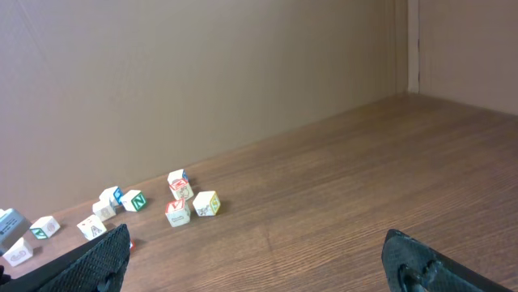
Query: To pick up the pale cube at x=205, y=203, how wide is it across, in millimetres? Roughly is fine.
Result: 42 millimetres wide.
Query: What's the distance to the pale cube at x=205, y=203 from the camera position, in millimetres? Roughly is fine.
Result: I'd estimate 424 millimetres.
